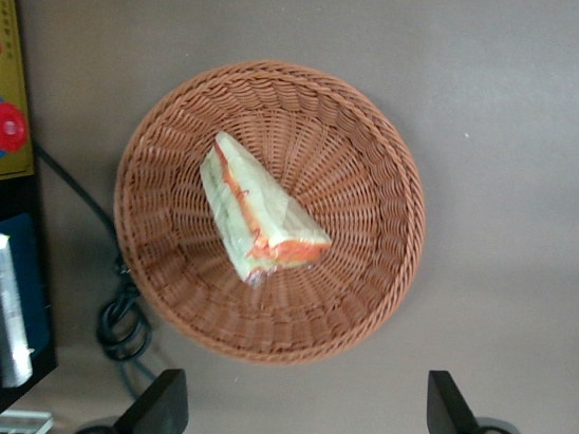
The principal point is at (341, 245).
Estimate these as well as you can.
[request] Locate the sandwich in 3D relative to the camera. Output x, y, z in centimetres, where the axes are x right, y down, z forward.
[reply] (-6.6, -2.5, 32.9)
